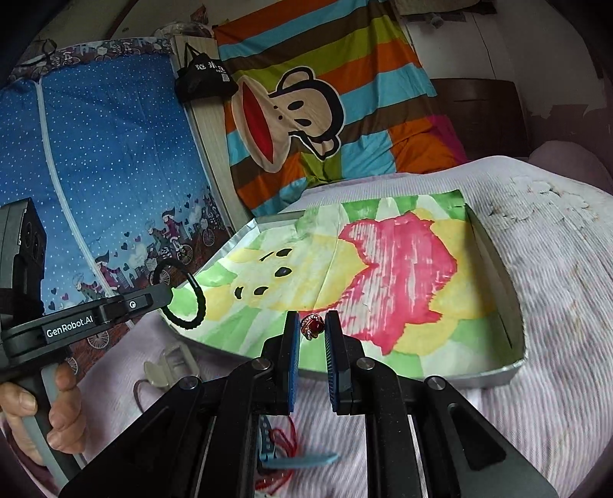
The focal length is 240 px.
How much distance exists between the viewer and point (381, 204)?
317 millimetres

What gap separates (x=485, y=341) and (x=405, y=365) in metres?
0.072

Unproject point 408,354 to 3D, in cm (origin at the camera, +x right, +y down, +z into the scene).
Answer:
(7.9, 7.6, 16.3)

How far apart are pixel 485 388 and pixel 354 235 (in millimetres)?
248

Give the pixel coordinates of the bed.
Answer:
(556, 307)

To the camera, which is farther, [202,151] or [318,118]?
[318,118]

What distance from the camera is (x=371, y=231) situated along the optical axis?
30.8 cm

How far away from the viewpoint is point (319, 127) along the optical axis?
122.9 cm

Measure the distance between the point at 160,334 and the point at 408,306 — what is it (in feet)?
0.934

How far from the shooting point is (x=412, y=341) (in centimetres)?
17.1

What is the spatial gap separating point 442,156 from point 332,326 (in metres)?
1.138

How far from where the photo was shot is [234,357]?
18.4 cm

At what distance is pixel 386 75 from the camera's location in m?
0.977

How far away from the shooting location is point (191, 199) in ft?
3.253

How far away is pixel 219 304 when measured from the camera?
0.905 ft

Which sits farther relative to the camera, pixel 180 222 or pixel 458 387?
pixel 180 222

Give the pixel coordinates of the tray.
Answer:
[510, 374]

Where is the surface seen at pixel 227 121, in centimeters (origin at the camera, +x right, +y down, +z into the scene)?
(-50.3, -85.5, 122.5)

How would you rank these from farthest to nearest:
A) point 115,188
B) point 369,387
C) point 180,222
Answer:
point 180,222 → point 115,188 → point 369,387
